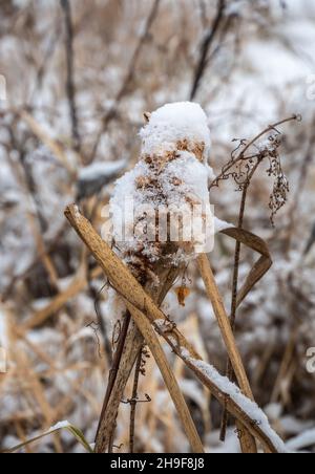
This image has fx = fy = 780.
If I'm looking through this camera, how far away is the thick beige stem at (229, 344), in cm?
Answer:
Roughly 62.3 centimetres.
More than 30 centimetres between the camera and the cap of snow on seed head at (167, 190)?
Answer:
Yes.
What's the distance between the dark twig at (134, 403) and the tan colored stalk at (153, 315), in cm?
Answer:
Roughly 8.1 centimetres.
